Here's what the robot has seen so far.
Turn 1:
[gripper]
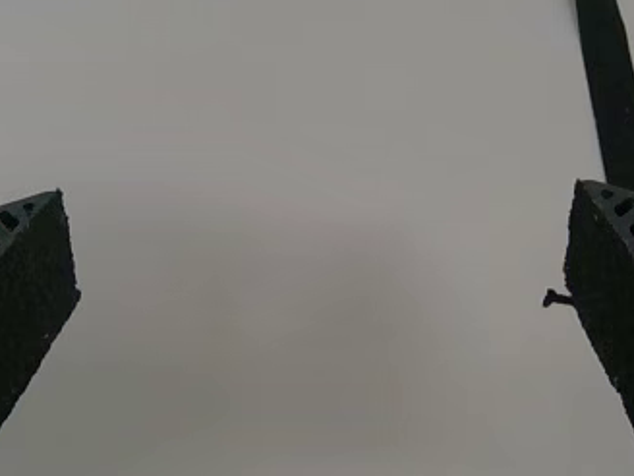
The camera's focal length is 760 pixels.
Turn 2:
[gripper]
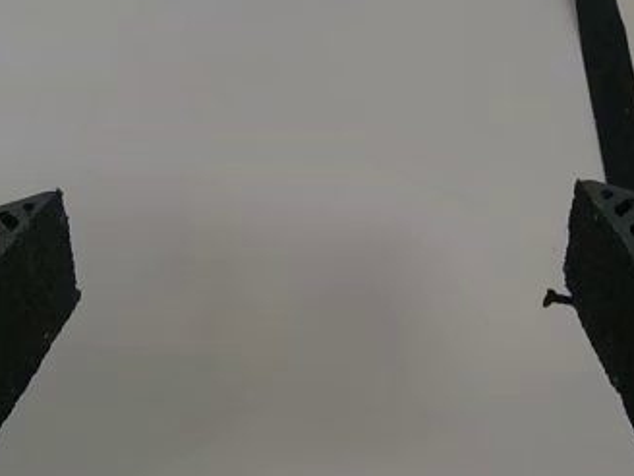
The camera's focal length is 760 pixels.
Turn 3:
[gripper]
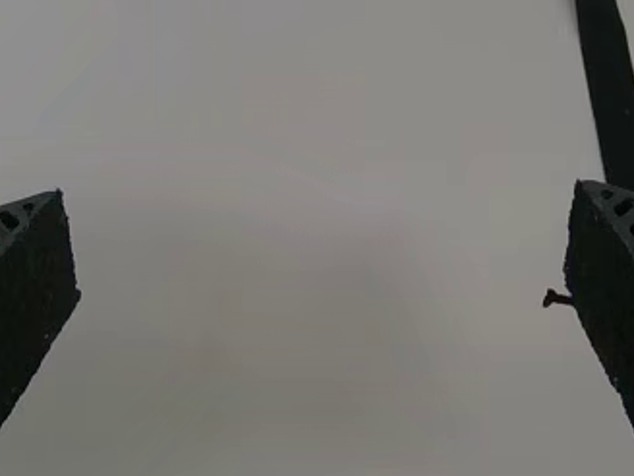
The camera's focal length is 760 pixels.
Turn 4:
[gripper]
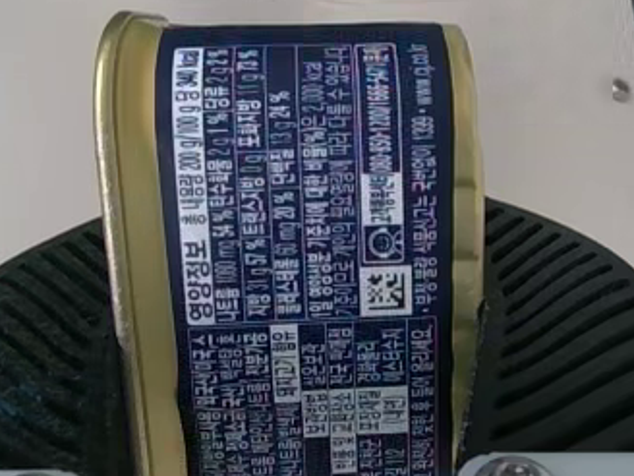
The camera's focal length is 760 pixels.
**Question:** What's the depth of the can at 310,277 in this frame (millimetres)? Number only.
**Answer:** 92

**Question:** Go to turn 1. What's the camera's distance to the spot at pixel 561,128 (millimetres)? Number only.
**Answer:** 356

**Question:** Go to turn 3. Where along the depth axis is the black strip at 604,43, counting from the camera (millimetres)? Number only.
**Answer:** 387

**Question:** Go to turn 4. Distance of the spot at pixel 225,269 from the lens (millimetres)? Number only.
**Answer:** 92

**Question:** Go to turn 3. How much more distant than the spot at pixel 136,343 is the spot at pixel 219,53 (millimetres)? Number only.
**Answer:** 94

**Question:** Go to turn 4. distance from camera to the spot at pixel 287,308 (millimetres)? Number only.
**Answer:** 93

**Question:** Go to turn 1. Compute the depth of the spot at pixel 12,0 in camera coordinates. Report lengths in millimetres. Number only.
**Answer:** 432

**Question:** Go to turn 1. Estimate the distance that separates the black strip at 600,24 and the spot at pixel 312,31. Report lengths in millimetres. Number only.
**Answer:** 155

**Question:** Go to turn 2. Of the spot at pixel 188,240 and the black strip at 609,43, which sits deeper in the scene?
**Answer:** black strip at 609,43

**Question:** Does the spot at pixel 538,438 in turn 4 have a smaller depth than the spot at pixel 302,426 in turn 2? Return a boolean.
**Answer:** true

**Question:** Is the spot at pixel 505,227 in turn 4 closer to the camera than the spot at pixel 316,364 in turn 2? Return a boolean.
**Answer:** true

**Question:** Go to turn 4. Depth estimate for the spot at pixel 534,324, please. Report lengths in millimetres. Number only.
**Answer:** 89

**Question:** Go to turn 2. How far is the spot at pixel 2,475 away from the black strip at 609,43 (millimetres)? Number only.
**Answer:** 342

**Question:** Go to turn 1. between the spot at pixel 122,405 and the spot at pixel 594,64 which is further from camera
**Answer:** spot at pixel 594,64

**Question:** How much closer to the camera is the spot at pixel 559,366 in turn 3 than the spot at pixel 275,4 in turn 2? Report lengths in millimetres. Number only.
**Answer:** 133

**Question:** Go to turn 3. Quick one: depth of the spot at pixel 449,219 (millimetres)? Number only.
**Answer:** 330

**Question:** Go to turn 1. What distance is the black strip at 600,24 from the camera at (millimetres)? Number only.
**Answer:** 395

